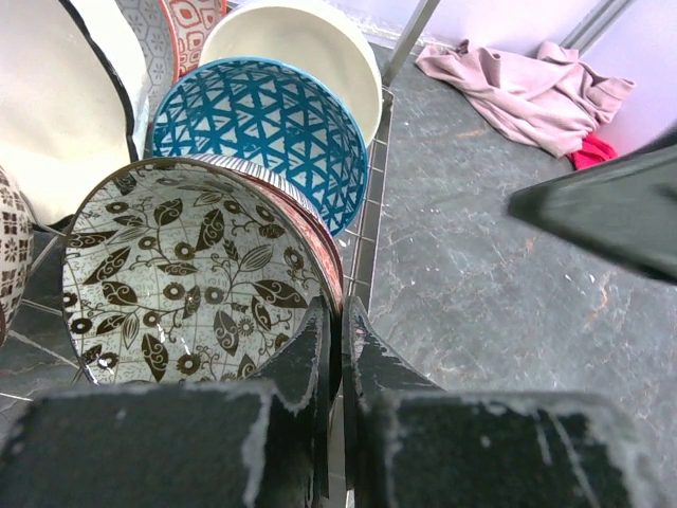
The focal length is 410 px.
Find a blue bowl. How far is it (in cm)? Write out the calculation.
Location: (257, 110)
Endpoints: (173, 88), (367, 175)
Apparent size = √((367 - 173)² + (175 - 88)²) = 213 px
Actual size ≈ 10.4 cm
Depth = focal length × actual size / apparent size = 410 × 10.4 / 213 = 20.0 cm
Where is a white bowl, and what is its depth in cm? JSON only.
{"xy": [307, 34], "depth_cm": 23.4}
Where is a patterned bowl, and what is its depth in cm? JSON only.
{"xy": [191, 277], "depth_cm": 18.4}
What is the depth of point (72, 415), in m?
0.033
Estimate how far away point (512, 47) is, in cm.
69.1
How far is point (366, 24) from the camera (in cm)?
55.7
